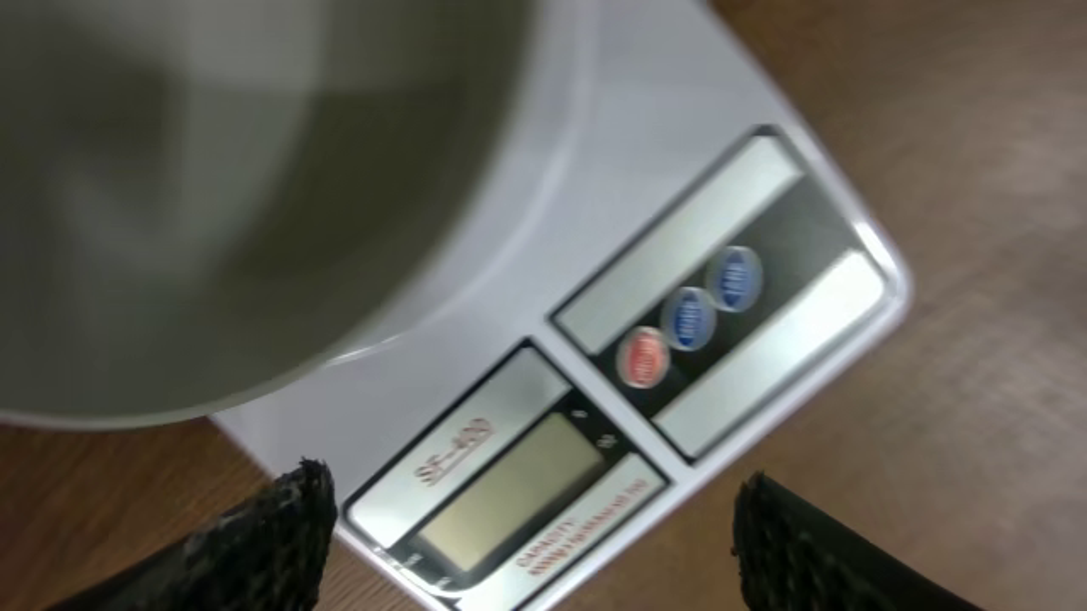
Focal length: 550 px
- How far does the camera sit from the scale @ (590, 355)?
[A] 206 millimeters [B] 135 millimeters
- B
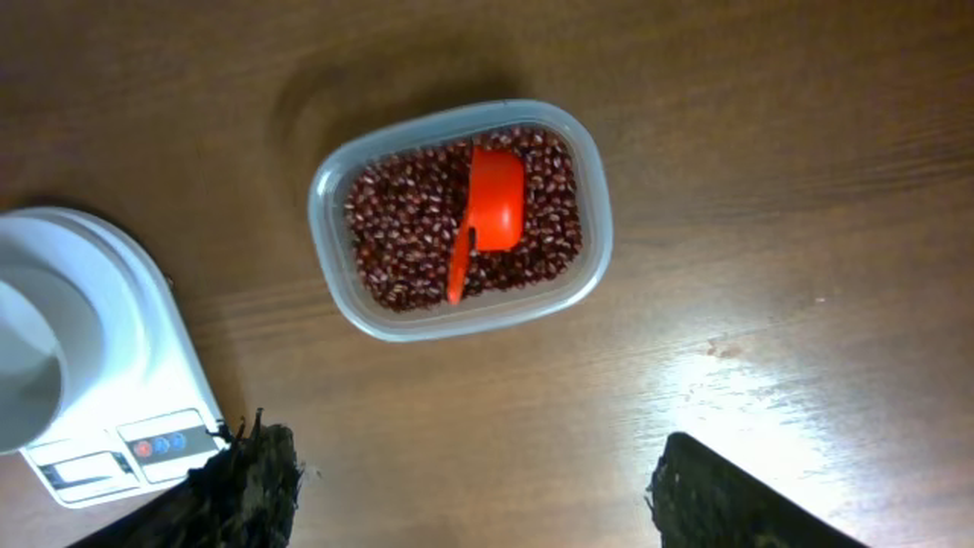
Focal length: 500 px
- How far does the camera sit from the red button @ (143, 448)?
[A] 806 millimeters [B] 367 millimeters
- B
